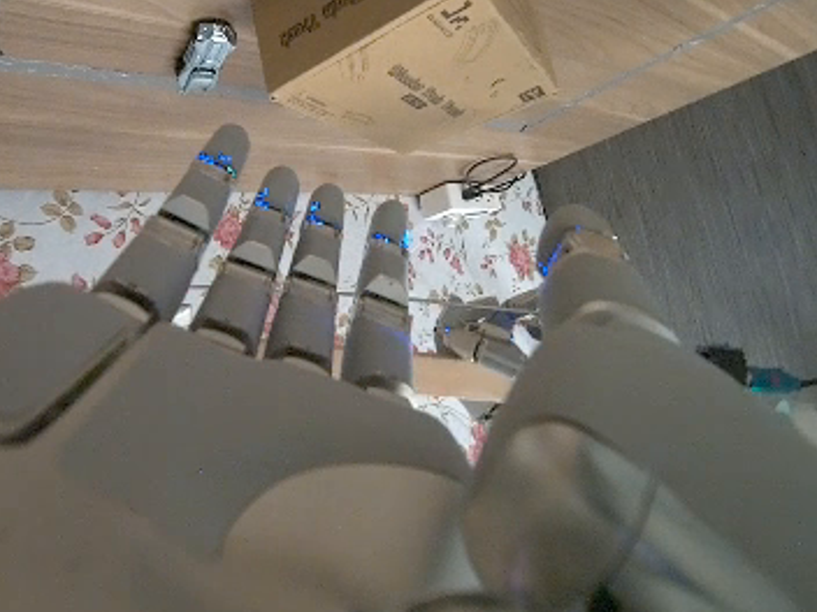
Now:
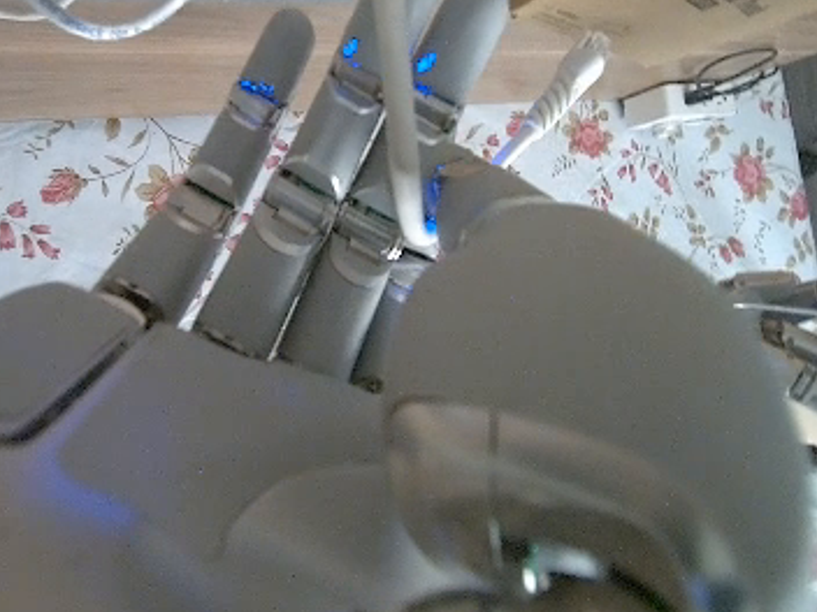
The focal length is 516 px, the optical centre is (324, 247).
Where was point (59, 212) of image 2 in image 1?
out of view
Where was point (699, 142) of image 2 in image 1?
[481, 232]
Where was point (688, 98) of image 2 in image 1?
[464, 194]
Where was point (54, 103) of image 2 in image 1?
out of view
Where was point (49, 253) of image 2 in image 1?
out of view
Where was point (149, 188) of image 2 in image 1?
out of view
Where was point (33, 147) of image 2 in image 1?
out of view
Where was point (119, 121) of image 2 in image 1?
out of view
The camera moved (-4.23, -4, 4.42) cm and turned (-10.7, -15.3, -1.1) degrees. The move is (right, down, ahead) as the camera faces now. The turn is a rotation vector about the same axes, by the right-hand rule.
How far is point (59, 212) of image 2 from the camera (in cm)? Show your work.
Same point in image 1: out of view, so can't triangulate
Estimated depth ≈ 56.0 cm
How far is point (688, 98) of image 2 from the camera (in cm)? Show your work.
Same point in image 1: (464, 194)
Lens distortion: small, but non-square pixels can throw off triangulation
Estimated depth ≈ 72.9 cm
